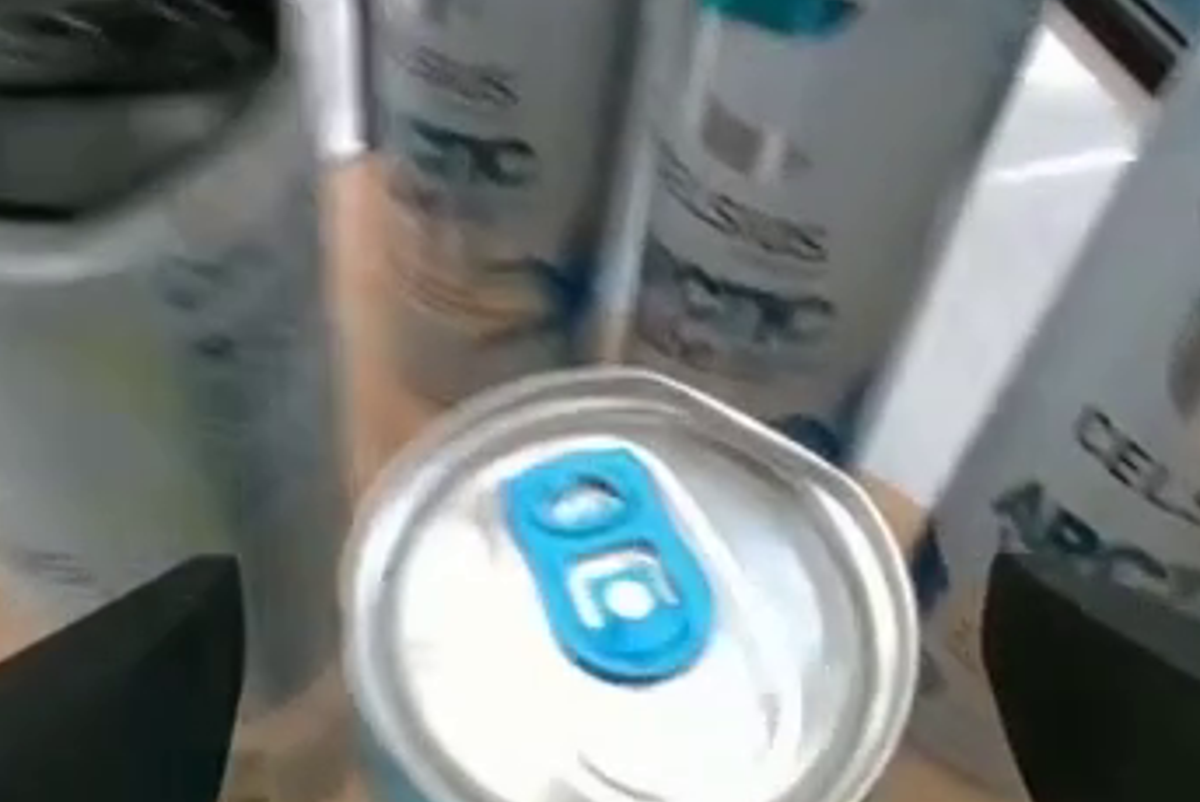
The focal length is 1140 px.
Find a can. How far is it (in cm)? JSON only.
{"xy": [634, 618], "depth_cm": 10.1}
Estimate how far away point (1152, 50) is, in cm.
47.7
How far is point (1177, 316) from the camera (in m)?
0.142
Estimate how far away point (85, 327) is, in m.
0.110
